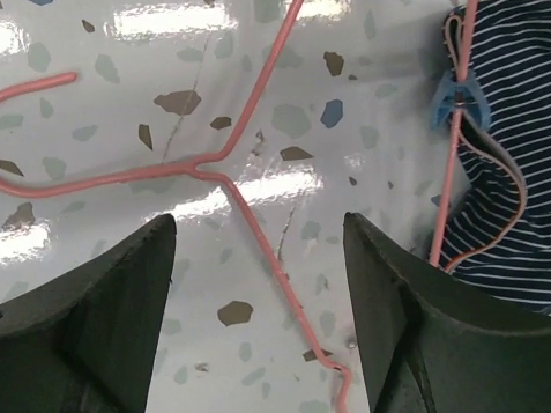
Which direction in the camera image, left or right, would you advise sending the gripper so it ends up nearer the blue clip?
Right

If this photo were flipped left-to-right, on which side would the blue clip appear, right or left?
Left

